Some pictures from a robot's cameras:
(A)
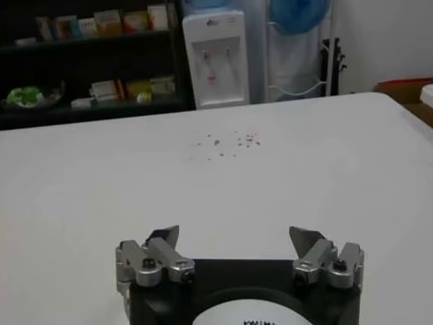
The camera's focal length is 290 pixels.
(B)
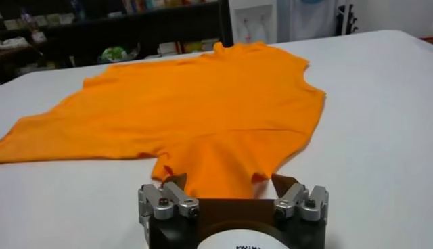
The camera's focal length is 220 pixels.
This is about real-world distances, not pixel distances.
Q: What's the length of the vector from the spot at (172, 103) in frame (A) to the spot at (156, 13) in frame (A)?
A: 0.46 m
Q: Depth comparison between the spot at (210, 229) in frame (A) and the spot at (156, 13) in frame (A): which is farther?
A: The spot at (156, 13) in frame (A)
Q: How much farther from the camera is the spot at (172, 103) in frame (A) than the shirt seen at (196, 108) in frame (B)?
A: 1.29 m
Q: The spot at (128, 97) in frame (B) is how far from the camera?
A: 0.47 m
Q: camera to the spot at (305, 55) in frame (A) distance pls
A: 1.79 m
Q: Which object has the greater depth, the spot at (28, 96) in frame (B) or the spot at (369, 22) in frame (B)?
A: The spot at (369, 22) in frame (B)
